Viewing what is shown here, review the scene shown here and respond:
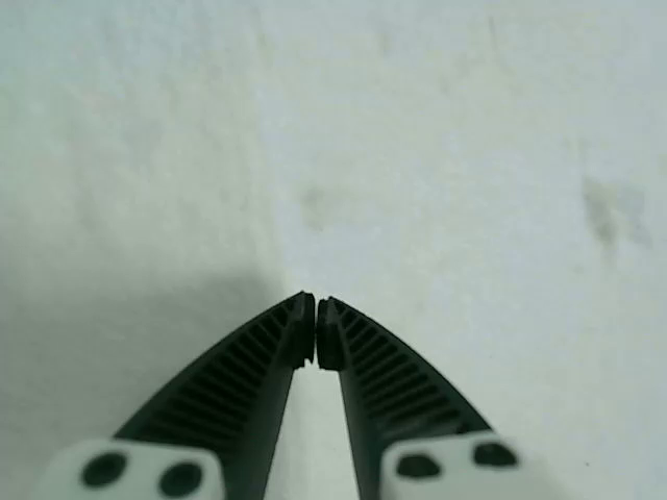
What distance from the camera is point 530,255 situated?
0.174 metres

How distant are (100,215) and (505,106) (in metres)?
0.138

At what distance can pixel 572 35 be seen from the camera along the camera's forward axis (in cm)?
18.0

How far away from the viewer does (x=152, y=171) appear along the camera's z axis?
131 mm

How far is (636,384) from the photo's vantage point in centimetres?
19.0

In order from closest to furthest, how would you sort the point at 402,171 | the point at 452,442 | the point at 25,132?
the point at 452,442 < the point at 25,132 < the point at 402,171

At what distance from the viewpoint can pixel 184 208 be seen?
0.440ft

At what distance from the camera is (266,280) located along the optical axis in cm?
14.2

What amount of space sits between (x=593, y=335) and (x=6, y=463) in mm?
195

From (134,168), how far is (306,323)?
6.4cm

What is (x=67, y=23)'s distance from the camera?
0.125 metres

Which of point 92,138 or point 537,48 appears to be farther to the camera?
point 537,48

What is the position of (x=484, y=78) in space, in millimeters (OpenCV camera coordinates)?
(50, -61, 168)

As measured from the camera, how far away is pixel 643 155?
0.630 ft

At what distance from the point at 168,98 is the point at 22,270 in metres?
0.059

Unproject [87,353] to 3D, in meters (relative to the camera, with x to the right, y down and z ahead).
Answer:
(-0.068, 0.027, 0.125)

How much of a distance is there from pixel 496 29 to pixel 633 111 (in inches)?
2.74

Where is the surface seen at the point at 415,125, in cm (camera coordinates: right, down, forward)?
(2.4, -4.2, 15.9)

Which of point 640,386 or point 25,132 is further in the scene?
point 640,386

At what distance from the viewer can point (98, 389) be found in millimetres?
126

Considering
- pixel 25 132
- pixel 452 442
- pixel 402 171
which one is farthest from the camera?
pixel 402 171

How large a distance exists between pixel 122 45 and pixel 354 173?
75mm
